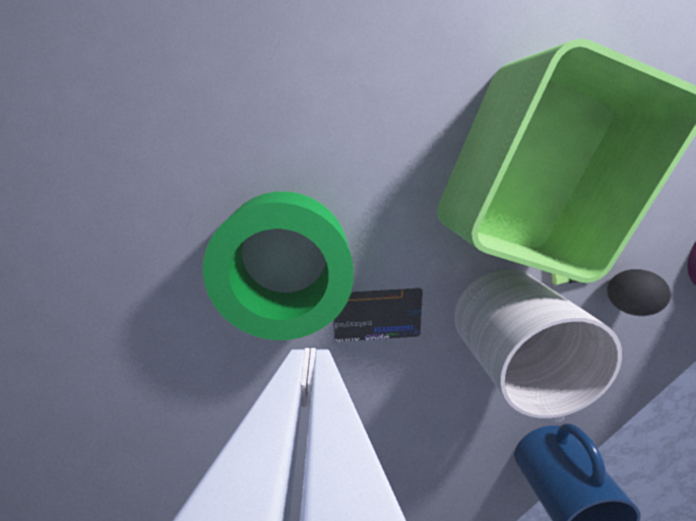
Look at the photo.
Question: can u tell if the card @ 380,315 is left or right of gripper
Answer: Right.

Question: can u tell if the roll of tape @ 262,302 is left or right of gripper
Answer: Left.

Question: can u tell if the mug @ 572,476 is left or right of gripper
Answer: Right.

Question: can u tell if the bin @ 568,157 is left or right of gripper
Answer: Right.

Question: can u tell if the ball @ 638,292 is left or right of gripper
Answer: Right.

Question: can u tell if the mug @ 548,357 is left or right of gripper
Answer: Right.

